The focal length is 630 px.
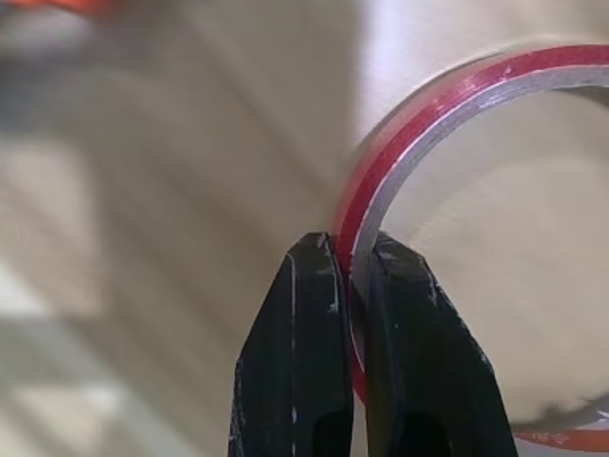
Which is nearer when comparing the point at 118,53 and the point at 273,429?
the point at 273,429

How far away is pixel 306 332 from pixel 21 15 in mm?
78

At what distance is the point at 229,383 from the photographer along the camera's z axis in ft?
0.44

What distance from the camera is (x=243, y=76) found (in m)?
0.12

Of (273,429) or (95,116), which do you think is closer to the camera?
(273,429)

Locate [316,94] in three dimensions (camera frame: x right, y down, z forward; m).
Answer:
(0.002, -0.026, 0.122)

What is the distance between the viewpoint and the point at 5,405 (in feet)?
0.43

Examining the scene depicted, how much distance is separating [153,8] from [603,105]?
0.09 m

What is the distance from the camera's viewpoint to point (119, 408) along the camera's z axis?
0.13m

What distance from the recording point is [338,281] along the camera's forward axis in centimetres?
10.4

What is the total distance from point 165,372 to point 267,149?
51 millimetres

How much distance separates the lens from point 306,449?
0.07 meters

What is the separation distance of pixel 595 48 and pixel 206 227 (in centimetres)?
7.9

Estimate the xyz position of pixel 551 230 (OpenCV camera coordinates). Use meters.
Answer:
(0.052, 0.000, 0.134)

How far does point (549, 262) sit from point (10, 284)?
0.11 metres

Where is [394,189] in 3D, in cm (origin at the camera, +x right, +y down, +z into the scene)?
(1.7, -0.7, 11.8)

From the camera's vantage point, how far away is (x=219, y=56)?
11.9 centimetres

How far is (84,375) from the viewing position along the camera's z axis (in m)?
0.13

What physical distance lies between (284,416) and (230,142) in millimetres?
60

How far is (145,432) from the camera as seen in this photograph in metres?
0.13
